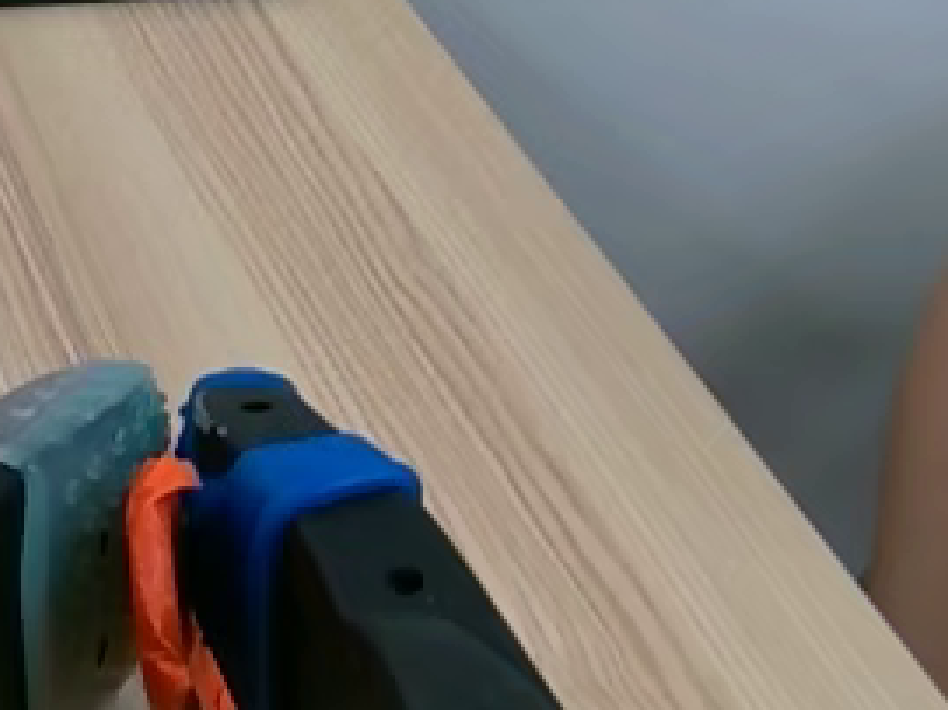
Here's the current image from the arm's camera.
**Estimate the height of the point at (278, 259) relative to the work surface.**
roughly 0mm

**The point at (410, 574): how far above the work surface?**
roughly 273mm

